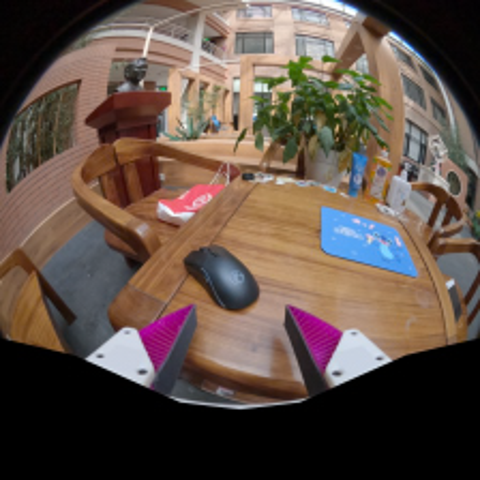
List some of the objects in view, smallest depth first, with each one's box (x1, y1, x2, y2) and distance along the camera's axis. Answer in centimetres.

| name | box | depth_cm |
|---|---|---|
| black computer mouse | [184, 244, 259, 311] | 23.6 |
| blue mouse pad | [321, 208, 418, 276] | 36.8 |
| orange bottle | [364, 150, 392, 204] | 47.6 |
| blue tube | [347, 146, 366, 197] | 51.0 |
| red and white bag | [156, 167, 229, 225] | 65.8 |
| wooden chair | [73, 137, 227, 264] | 81.4 |
| red wooden pedestal | [86, 90, 171, 208] | 89.5 |

